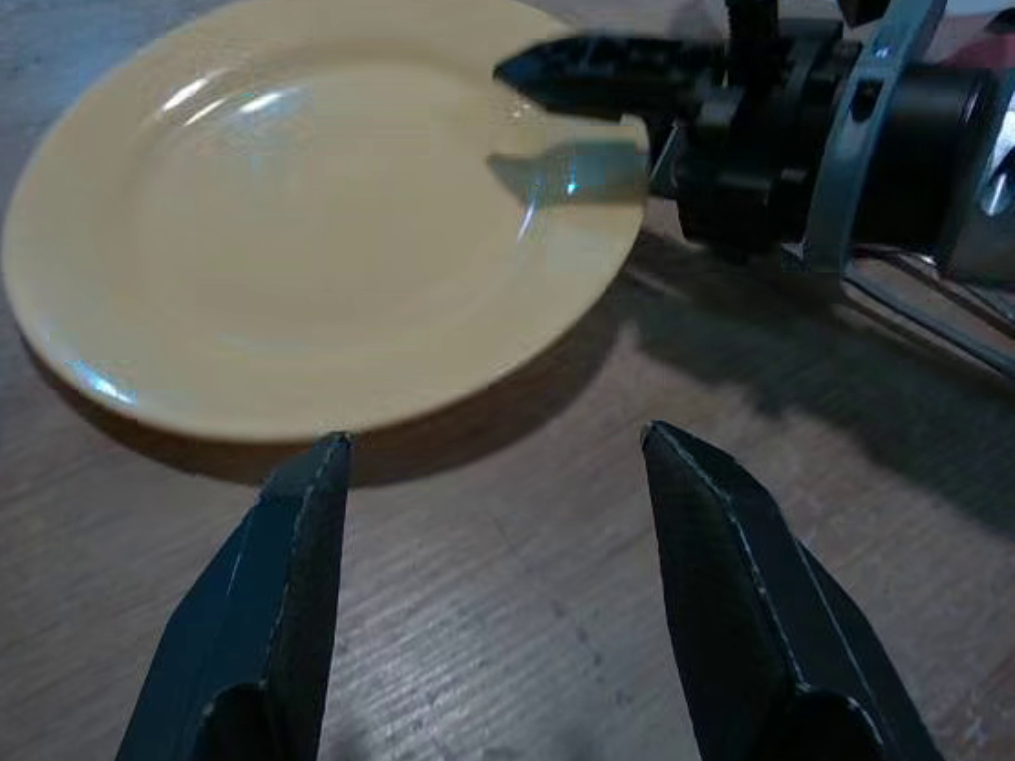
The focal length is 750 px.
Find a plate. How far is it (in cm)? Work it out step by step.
Location: (297, 227)
Endpoints: (8, 288), (642, 130)
Size in pixels = √((642 − 8)² + (288 − 130)²) = 653 px
True size ≈ 21.5 cm
Distance = focal length × true size ÷ size in pixels = 750 × 21.5 ÷ 653 = 24.7 cm
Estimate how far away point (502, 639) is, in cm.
18.5
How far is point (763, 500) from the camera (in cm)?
8.6
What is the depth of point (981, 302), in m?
0.246
